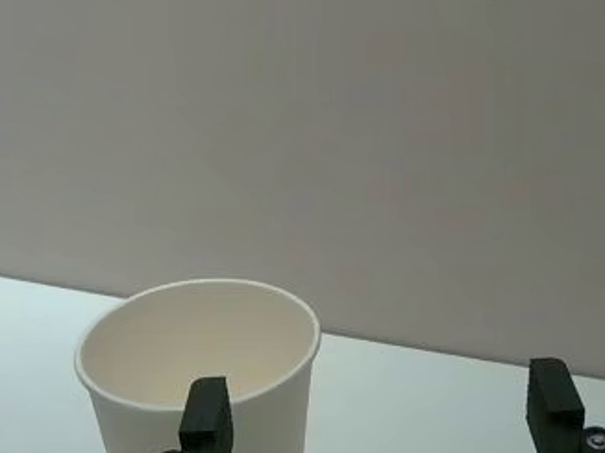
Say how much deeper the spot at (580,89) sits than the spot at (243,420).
about 12.1 centimeters

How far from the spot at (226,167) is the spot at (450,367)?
about 18.6 centimeters

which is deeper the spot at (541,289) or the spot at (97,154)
the spot at (97,154)

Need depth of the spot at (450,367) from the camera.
about 44.9 centimeters

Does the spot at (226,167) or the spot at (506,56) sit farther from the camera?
the spot at (226,167)

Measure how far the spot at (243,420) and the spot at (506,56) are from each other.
about 23.6 centimeters

